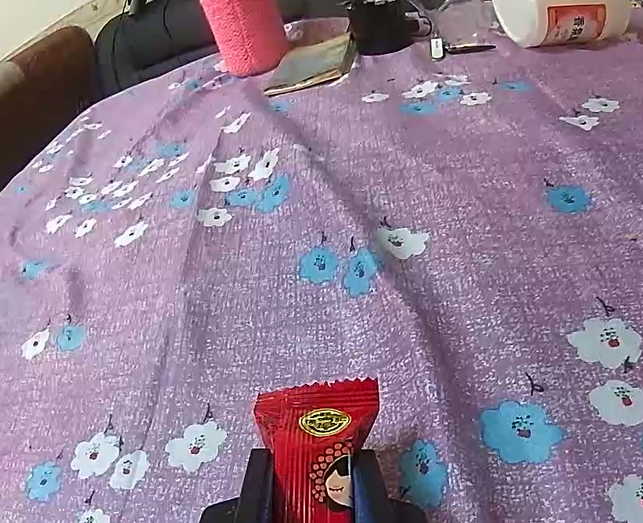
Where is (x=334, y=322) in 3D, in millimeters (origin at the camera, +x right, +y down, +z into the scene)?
(5, 25, 196)

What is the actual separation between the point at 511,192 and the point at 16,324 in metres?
0.313

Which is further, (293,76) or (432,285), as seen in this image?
(293,76)

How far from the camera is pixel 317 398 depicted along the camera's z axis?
0.417ft

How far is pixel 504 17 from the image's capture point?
15.17 inches

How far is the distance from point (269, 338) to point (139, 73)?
159.7cm

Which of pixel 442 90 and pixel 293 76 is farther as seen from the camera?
pixel 293 76

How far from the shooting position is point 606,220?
7.64 inches

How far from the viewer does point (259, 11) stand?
18.68 inches

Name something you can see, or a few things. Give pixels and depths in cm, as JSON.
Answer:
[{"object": "small book", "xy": [314, 64], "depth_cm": 45.0}, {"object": "pink flask", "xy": [240, 17], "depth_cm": 47.2}, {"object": "red snack packet", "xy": [318, 487], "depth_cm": 10.6}, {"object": "black pot", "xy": [381, 25], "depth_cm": 44.2}]

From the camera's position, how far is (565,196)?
21.5 cm

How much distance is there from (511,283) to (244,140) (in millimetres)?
232

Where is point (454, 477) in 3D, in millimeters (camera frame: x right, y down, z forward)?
(41, 64, 132)

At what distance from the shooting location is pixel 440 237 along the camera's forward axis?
0.216m

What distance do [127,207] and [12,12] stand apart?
2090mm

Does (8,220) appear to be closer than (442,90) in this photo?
No

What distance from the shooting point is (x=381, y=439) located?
15.0cm

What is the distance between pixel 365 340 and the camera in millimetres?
184
